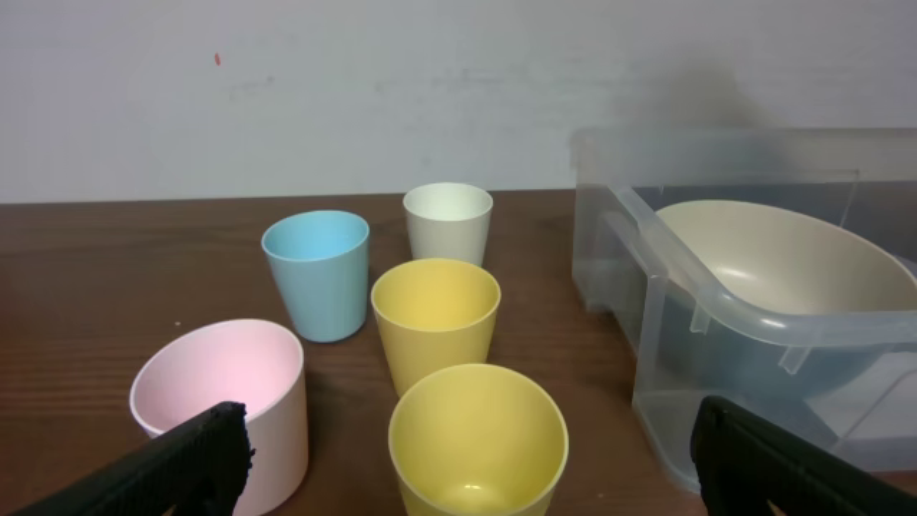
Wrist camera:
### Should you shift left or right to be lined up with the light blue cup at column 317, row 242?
left

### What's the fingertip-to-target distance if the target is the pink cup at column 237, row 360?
8.1 inches

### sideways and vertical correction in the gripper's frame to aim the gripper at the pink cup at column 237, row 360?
left 4.9 inches, then down 3.7 inches

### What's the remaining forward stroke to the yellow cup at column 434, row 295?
8.0 inches

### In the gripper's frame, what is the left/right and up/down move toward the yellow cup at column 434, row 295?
left 0.7 inches, then down 3.6 inches

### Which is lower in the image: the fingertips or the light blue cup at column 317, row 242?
the fingertips

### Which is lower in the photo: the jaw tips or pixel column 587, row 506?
pixel column 587, row 506

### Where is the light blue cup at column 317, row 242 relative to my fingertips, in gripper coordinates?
left 4.4 inches, then down 3.0 inches, then forward 10.3 inches

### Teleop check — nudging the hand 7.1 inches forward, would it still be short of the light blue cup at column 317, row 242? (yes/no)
yes

